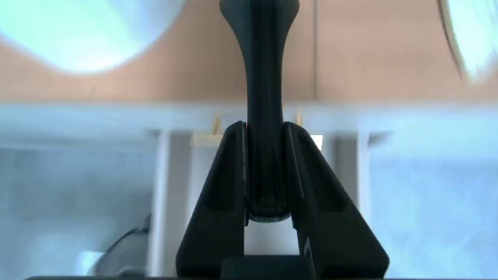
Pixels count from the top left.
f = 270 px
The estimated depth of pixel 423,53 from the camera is 16.5 centimeters.
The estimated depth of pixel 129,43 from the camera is 17.1 centimeters.
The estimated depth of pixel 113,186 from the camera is 103.9 centimeters.
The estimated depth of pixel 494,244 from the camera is 84.0 centimeters.
